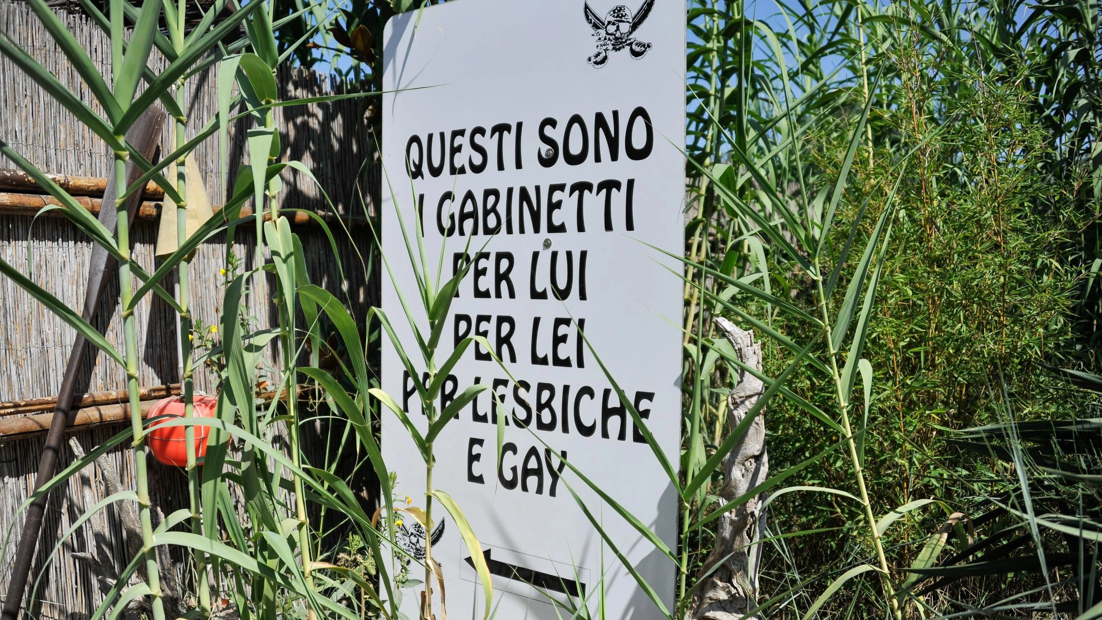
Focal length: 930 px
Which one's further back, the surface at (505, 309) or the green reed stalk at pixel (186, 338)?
surface at (505, 309)
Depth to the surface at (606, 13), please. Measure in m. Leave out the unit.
3.19
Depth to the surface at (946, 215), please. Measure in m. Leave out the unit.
3.25
